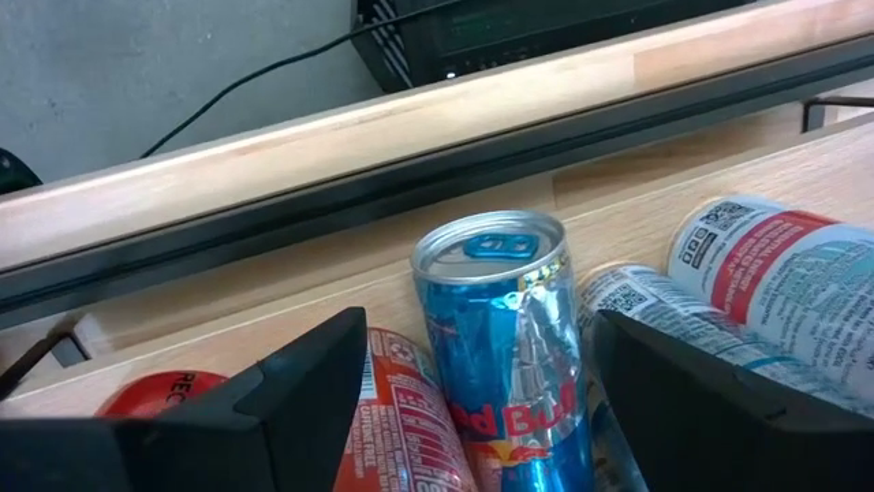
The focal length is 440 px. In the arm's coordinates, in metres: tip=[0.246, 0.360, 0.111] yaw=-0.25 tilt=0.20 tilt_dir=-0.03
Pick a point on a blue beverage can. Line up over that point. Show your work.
Blue beverage can: at (493, 274)
Spot straight below the gripper: (460, 293)
Offset right in the picture ≈ 0.010 m
Offset up in the picture ≈ 0.006 m
Picture right, in the arm's axes = (cos(yaw), sin(yaw)) = (cos(-0.25), sin(-0.25)) = (0.969, -0.247)
Picture up, in the arm's axes = (-sin(yaw), cos(yaw)) = (0.247, 0.969)
Move = offset right × picture right + offset up × picture up = 0.010 × (0.969, -0.247) + 0.006 × (0.247, 0.969) = (0.011, 0.003) m
New position = tip + move = (0.246, 0.360) + (0.011, 0.003) = (0.257, 0.363) m
Distance to move = √(0.011² + 0.003²) = 0.011 m
Lined up to begin with (within 0.02 m)? 0.011 < 0.02, so yes
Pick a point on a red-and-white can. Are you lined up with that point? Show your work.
Red-and-white can: at (769, 260)
Spot straight below the gripper: (460, 293)
Offset right in the picture ≈ 0.111 m
Offset up in the picture ≈ 0.002 m
Picture right, in the arm's axes = (cos(yaw), sin(yaw)) = (cos(-0.25), sin(-0.25)) = (0.969, -0.247)
Picture up, in the arm's axes = (-sin(yaw), cos(yaw)) = (0.247, 0.969)
Move = offset right × picture right + offset up × picture up = 0.111 × (0.969, -0.247) + 0.002 × (0.247, 0.969) = (0.108, -0.025) m
New position = tip + move = (0.246, 0.360) + (0.108, -0.025) = (0.354, 0.335) m
Distance to move = √(0.108² + (-0.025)²) = 0.111 m
Lined up (within 0.02 m)? 0.111 ≥ 0.02, so no
